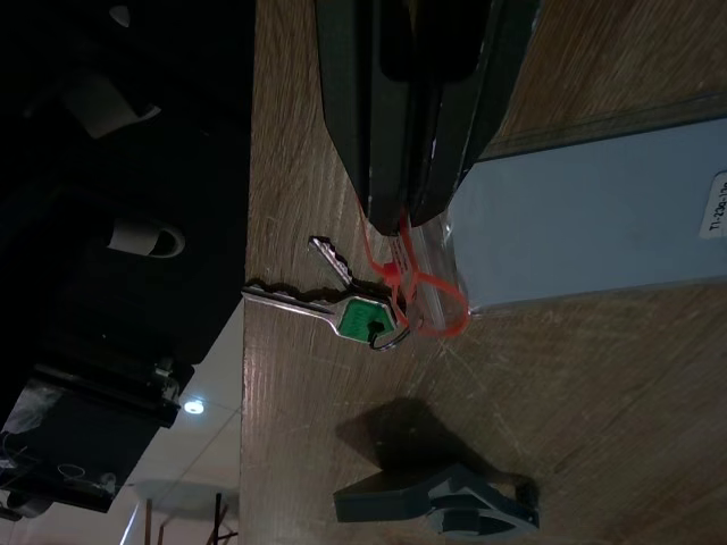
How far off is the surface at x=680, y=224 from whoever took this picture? 13.4 cm
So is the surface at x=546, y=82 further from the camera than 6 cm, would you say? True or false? true
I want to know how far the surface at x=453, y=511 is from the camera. 25.5 cm
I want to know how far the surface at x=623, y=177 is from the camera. 12.5 cm
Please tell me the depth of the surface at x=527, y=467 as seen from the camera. 24.8 cm
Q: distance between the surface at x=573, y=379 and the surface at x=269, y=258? 13.6 cm
